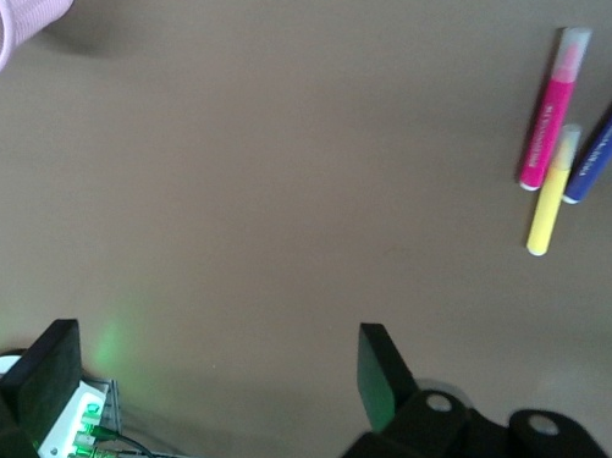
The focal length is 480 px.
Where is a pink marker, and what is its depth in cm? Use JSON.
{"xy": [575, 38], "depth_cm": 31.4}
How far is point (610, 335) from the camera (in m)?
0.488
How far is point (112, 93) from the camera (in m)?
0.374
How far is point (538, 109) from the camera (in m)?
0.352
